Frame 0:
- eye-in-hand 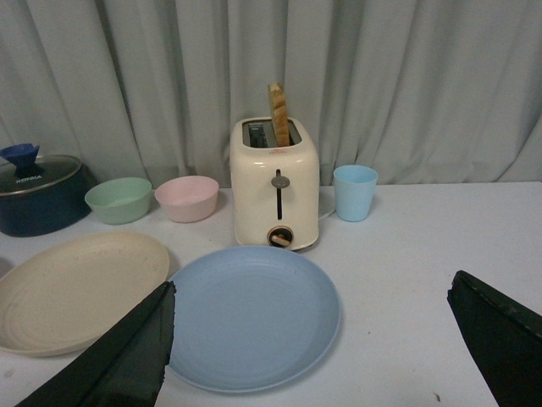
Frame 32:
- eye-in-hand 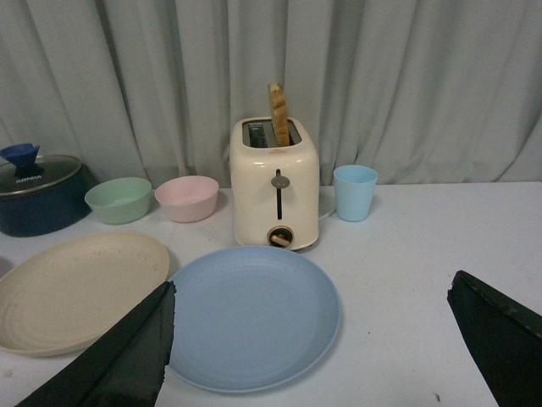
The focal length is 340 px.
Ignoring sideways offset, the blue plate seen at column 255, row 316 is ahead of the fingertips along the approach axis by 0.22 metres.
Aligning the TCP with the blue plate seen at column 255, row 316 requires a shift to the left.
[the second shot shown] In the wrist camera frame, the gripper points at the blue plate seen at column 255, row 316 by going down.
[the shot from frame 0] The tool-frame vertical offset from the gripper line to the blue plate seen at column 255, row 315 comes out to 0.26 metres down.
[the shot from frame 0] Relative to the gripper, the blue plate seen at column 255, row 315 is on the left.
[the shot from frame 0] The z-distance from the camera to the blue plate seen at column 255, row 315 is 0.42 metres.
